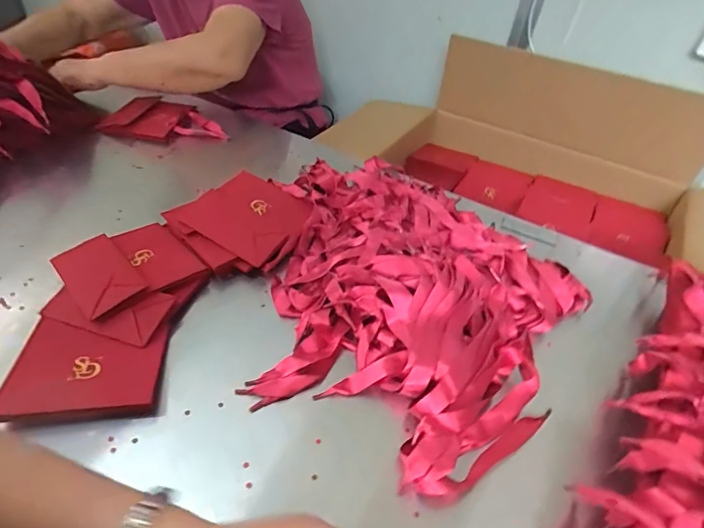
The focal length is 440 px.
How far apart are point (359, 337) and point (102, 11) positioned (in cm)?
110.1

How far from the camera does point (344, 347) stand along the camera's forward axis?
1.686 feet

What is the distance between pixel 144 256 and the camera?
0.567m

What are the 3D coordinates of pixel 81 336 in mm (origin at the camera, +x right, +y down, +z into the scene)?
(-294, 78, 480)

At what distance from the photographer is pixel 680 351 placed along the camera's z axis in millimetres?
475

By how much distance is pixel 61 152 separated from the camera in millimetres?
746

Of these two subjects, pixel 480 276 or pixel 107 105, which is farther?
pixel 107 105

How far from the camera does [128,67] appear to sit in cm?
80.3

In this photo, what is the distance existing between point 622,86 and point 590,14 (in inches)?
6.71

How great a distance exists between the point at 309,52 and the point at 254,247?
724 mm

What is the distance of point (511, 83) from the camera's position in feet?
3.528

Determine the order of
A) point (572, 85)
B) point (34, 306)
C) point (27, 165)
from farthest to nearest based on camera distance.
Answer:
point (572, 85), point (27, 165), point (34, 306)

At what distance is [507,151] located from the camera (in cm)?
120.1

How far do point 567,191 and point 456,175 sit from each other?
0.852ft

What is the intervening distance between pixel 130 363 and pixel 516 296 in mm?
459

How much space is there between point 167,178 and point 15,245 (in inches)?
12.13

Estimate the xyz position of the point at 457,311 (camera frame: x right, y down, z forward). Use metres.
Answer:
(0.121, 0.054, 0.509)

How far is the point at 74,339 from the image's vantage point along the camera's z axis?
1.561 feet

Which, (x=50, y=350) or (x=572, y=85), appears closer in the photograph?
(x=50, y=350)

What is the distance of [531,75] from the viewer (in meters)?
1.048

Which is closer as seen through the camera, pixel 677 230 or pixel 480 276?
pixel 480 276

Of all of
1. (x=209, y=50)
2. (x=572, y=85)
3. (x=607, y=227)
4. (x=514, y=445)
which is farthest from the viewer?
(x=572, y=85)

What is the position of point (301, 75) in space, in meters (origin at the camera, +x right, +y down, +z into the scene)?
(-0.130, -0.486, 1.140)
